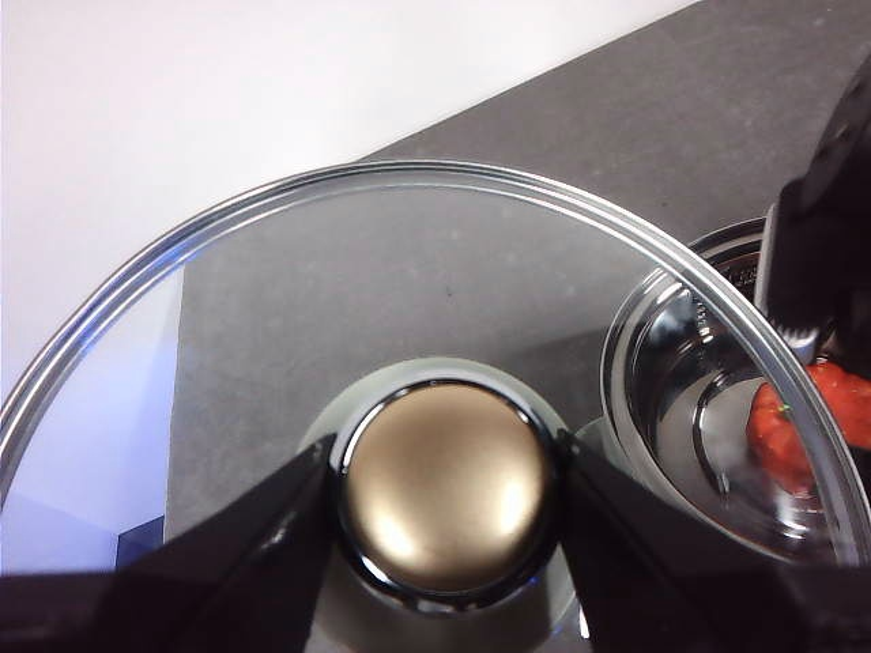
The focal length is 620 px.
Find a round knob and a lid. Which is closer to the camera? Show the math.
Round knob: pixel (449, 470), depth ≈ 10.8 cm
Lid: pixel (328, 291), depth ≈ 73.6 cm
Depths: 10.8 < 73.6
Closer: round knob
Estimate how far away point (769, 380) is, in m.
0.175
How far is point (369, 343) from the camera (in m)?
0.667
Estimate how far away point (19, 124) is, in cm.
69.4
